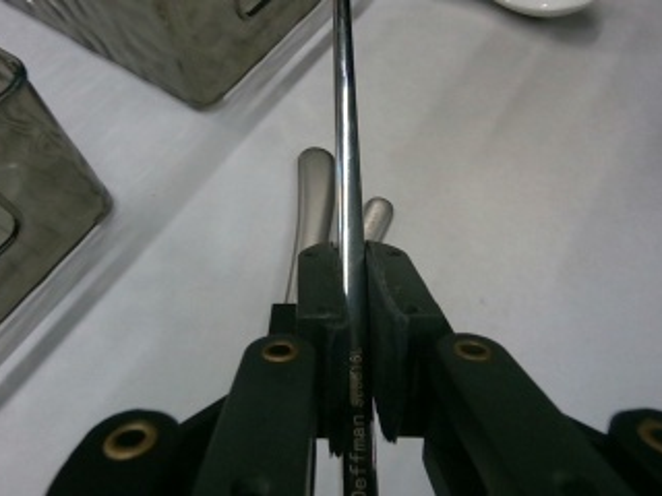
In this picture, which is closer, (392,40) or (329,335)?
(329,335)

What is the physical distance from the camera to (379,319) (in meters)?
0.088

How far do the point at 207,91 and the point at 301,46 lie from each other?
63 mm

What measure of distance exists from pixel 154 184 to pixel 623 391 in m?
0.210

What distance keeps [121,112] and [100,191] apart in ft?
0.190

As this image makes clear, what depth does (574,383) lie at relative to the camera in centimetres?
17.1

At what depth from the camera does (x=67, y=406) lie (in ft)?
0.530

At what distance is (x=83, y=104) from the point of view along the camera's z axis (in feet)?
0.735

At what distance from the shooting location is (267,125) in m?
0.220

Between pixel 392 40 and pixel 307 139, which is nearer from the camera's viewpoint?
pixel 307 139

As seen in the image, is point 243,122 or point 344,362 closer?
point 344,362

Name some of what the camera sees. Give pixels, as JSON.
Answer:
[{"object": "rod", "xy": [346, 156]}]

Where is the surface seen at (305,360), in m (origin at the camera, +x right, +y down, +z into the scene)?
(-0.004, 0.017, 0.068)

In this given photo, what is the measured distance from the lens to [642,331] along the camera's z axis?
0.590ft

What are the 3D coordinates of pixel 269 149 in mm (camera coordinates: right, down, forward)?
(-29, -47, 214)

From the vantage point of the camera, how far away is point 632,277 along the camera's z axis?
19.0 cm

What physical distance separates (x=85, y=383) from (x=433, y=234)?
0.497 feet

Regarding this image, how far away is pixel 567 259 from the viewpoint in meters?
0.193
